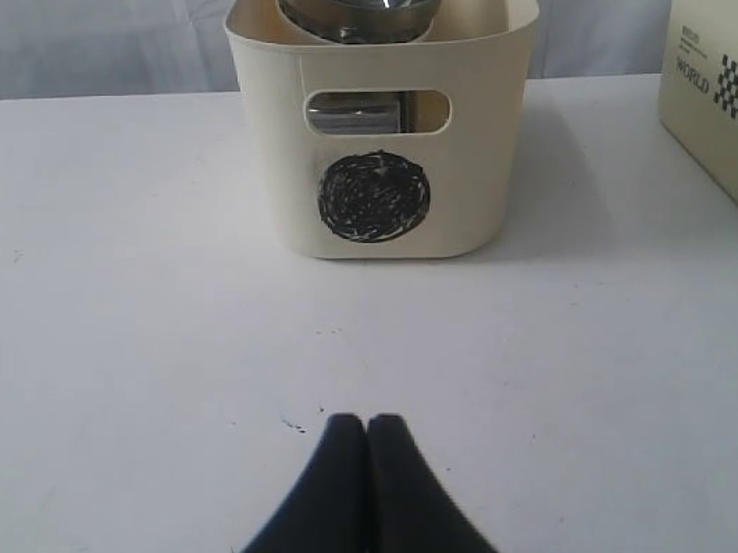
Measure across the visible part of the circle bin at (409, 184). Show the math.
Actual size ≈ 15.5 cm
Edge pixels: (249, 118), (519, 118)
Size in the image = 519 - 249 = 270 px
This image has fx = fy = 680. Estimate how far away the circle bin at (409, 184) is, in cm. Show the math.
Distance from the camera = focal length · actual size / size in the image = 680 · 15.5 / 270 = 39.0 cm
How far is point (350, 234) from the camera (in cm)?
42.6
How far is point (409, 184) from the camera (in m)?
0.400
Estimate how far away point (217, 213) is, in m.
0.505
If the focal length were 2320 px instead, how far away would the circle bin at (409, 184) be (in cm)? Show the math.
Distance from the camera = focal length · actual size / size in the image = 2320 · 15.5 / 270 = 133.2 cm
